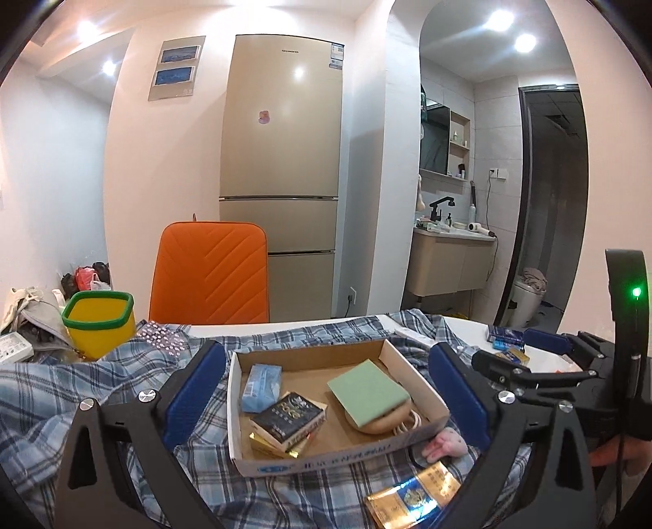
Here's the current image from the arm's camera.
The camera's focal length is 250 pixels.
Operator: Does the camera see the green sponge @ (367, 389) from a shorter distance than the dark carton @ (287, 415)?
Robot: No
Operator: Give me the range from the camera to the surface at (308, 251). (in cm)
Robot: That's 112.7 cm.
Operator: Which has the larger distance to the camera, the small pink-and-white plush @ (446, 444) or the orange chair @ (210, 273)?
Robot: The orange chair sits farther back.
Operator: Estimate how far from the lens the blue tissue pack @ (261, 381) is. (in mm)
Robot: Maybe 293 mm.
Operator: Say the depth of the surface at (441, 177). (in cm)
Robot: 177.3 cm from the camera.
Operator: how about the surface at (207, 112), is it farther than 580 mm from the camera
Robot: Yes
